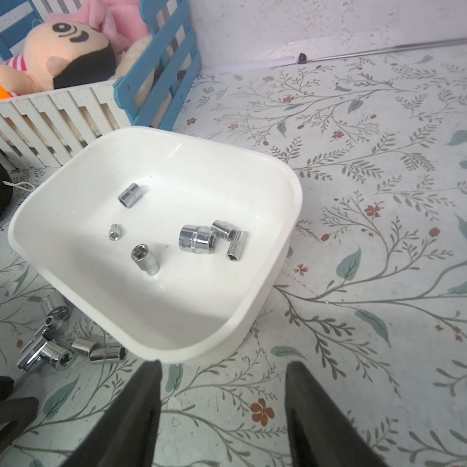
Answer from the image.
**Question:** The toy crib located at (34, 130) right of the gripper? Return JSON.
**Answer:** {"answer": false}

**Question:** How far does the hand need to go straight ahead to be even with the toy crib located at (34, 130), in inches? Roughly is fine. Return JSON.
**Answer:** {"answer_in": 13}

